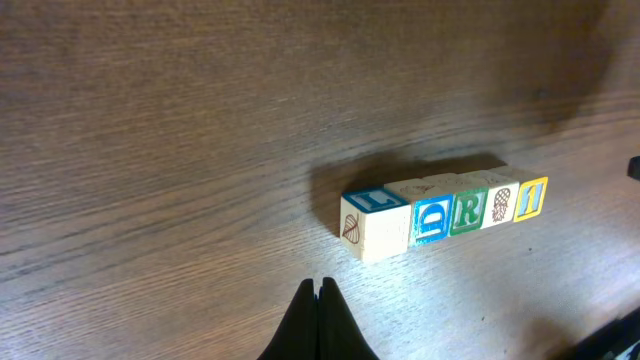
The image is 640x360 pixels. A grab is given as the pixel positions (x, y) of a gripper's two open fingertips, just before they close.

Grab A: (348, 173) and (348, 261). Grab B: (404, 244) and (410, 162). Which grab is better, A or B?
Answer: B

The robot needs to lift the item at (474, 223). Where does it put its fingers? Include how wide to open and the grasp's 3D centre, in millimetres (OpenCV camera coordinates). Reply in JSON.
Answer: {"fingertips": [[453, 238], [458, 147]], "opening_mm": 71, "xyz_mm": [94, 10, 226]}

